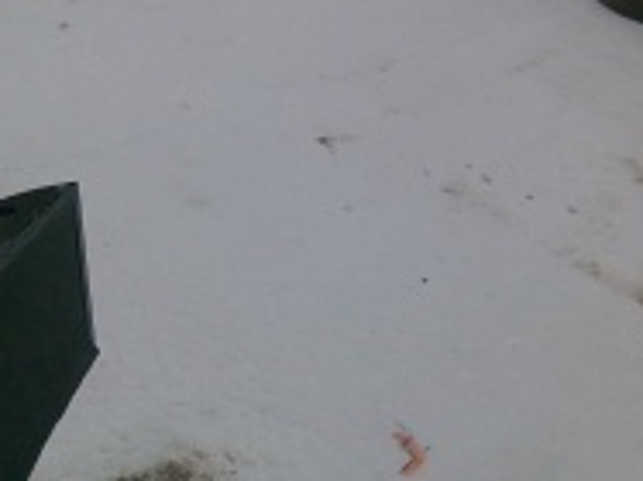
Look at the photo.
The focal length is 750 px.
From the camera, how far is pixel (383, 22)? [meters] 0.39 m
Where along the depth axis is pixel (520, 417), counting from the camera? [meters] 0.17 m
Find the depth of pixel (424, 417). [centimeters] 17 cm
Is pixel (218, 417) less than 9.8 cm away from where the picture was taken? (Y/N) N
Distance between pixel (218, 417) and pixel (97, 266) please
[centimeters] 6 cm
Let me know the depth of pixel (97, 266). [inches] 8 in
